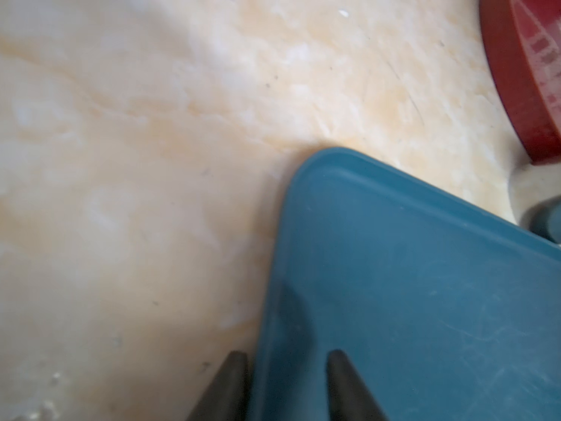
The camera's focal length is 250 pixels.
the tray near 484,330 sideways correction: 11.6 centimeters right.
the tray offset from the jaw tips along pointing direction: 4.3 centimeters.
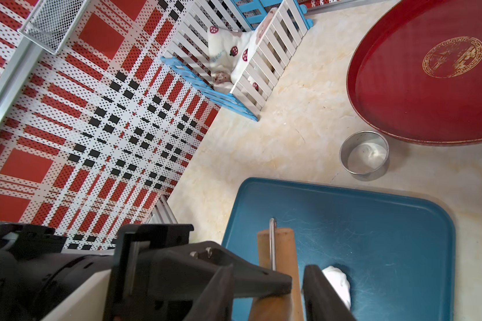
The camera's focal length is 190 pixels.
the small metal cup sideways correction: 17.2 centimeters right.
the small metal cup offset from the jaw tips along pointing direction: 25.8 centimeters.
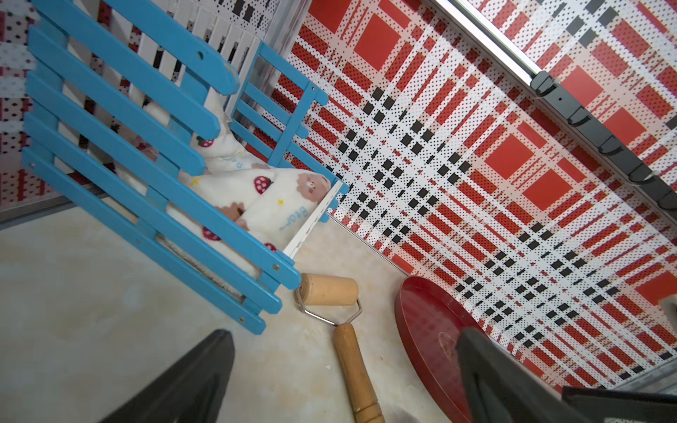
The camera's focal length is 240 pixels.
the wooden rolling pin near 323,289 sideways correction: 2.6 centimeters left.
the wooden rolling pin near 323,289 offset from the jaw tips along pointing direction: 18.4 centimeters.
